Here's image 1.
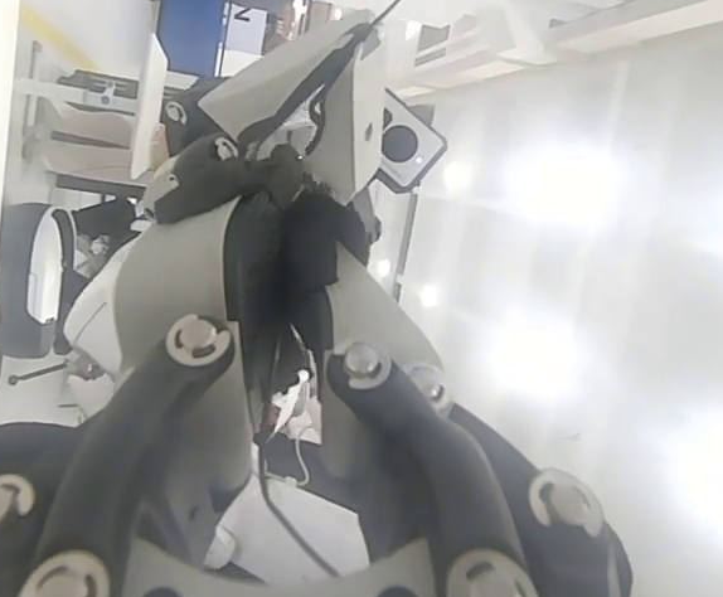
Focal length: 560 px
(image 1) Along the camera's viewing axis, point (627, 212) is 7.22 m out.
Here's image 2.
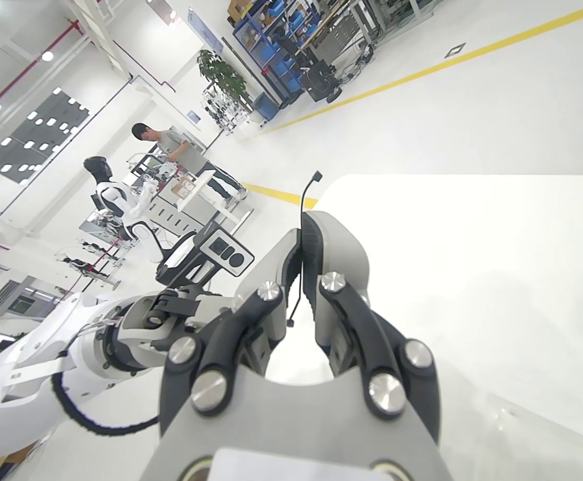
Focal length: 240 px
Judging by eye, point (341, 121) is 2.59 m from the camera.
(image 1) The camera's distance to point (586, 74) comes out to 7.45 m.
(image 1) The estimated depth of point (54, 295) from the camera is 2.43 m.
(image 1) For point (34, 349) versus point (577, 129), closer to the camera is point (34, 349).
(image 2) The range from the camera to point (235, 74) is 5.06 m.
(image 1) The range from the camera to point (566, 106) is 7.78 m.
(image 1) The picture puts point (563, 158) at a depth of 8.08 m.
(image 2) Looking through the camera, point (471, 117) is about 1.30 m away.
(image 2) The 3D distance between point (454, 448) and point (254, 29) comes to 5.63 m.
